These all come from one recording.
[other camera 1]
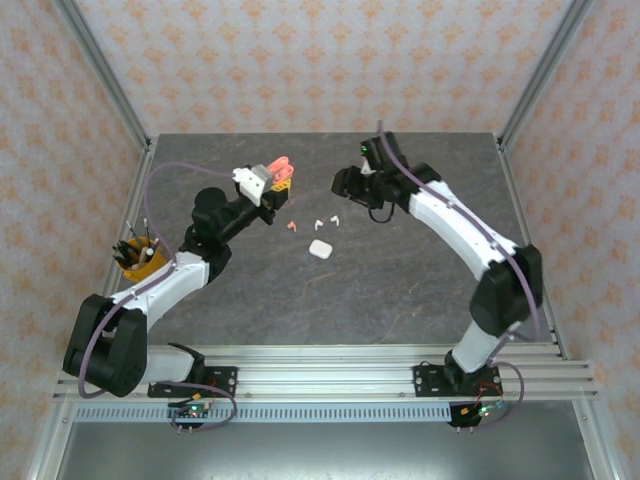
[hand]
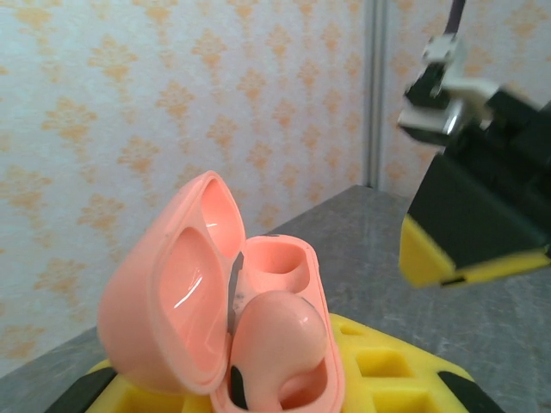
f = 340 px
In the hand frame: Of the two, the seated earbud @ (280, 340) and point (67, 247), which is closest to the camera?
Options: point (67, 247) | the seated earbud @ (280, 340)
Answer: the seated earbud @ (280, 340)
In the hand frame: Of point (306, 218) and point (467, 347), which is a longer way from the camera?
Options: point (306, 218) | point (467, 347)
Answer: point (306, 218)
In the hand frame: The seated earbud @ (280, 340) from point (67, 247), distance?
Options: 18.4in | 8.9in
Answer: 18.4in
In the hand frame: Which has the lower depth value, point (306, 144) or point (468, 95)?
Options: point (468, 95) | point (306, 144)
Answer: point (468, 95)
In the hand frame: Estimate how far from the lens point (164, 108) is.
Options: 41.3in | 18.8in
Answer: 18.8in
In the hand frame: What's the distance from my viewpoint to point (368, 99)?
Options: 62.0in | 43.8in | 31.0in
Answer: 31.0in
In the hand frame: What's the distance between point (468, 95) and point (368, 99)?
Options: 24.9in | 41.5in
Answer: 24.9in
